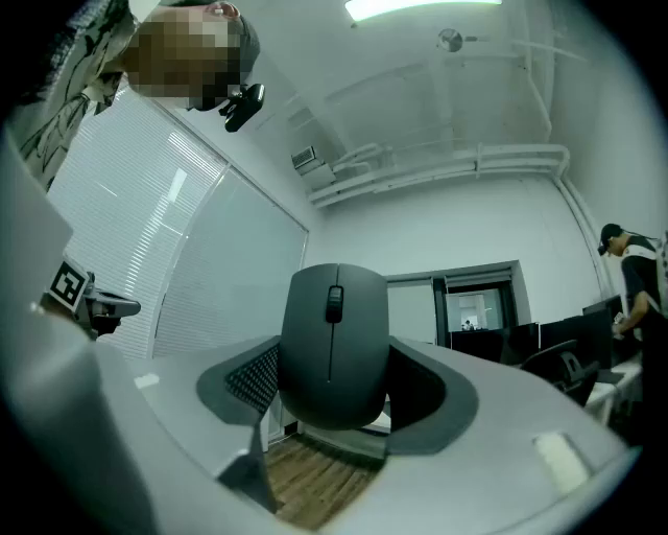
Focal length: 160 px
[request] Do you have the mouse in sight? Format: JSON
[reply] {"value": true}
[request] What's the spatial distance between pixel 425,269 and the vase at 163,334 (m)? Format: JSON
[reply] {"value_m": null}
